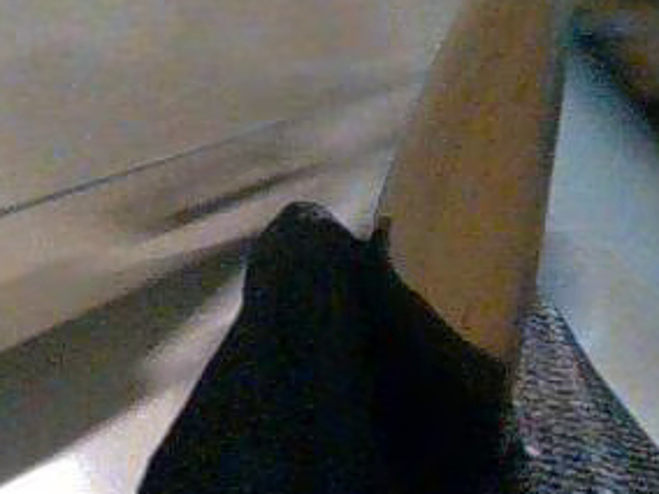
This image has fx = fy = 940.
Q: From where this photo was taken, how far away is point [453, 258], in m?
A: 0.071m
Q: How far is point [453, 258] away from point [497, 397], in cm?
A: 1.1cm
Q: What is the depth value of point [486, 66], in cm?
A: 7.0cm
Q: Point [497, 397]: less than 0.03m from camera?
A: No
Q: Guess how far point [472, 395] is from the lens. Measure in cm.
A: 6.8cm
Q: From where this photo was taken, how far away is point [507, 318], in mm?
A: 66mm
